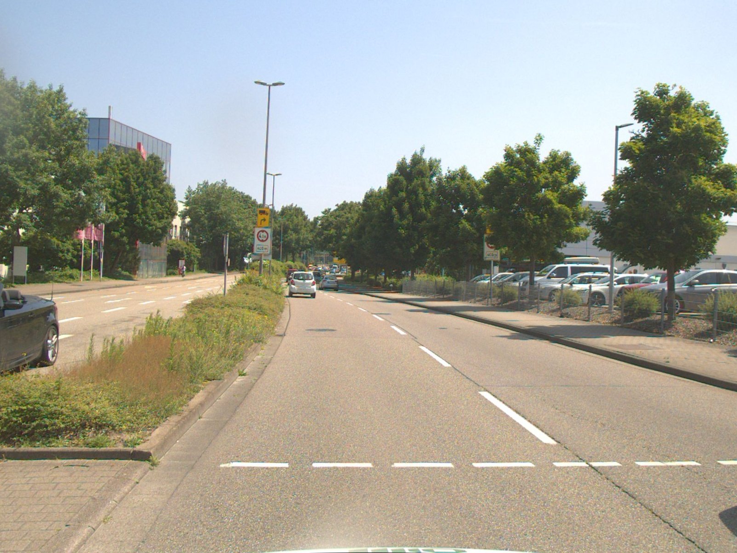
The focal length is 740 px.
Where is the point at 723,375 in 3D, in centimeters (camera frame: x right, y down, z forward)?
(542, 144, 1138)

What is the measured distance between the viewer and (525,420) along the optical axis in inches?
317

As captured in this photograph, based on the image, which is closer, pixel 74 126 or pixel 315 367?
pixel 315 367

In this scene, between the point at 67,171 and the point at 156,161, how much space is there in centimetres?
2274

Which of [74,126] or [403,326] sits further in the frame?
[74,126]

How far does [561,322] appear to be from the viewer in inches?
902

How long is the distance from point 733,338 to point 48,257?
187 feet

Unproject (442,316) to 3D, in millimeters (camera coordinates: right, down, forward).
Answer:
(2729, 1415, 27505)

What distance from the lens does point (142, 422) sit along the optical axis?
21.7ft

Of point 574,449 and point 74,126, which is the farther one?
point 74,126

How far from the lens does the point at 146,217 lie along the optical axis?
234 ft

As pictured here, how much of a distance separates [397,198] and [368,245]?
471cm

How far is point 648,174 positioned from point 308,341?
35.6 ft

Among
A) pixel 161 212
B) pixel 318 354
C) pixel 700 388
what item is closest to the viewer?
pixel 700 388

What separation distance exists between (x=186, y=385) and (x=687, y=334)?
13889 millimetres

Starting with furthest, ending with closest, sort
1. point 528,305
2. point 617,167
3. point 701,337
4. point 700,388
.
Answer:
point 528,305 > point 617,167 > point 701,337 > point 700,388

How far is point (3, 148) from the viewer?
127 feet

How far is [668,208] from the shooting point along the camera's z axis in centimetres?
1937

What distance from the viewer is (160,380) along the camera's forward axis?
7.95m

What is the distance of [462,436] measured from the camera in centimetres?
727

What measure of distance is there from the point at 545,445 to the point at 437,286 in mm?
41718

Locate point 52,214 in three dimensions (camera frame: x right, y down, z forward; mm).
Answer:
(-21633, -4060, 50835)

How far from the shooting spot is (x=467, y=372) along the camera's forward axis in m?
12.1
